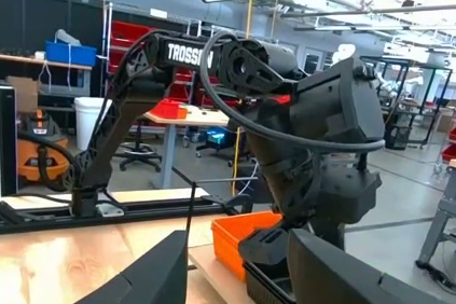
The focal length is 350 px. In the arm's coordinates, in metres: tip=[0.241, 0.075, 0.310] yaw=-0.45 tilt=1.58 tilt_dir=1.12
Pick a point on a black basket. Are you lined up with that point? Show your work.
Black basket: pixel (270, 287)
Where the gripper would land if it went straight down: below the image
Error right in the image ≈ 0.099 m
Error up in the image ≈ 0.299 m
Image right, in the arm's axes = (cos(yaw), sin(yaw)) = (cos(-0.45), sin(-0.45)) = (0.900, -0.435)
Image up, in the arm's axes = (-sin(yaw), cos(yaw)) = (0.435, 0.900)
Move = error right × image right + error up × image up = 0.099 × (0.900, -0.435) + 0.299 × (0.435, 0.900) = (0.219, 0.226) m
New position = tip + move = (0.241, 0.075) + (0.219, 0.226) = (0.460, 0.301) m
Length of the move = √(0.219² + 0.226²) = 0.315 m
Lined up (within 0.02 m)? 0.315 ≥ 0.02, so no
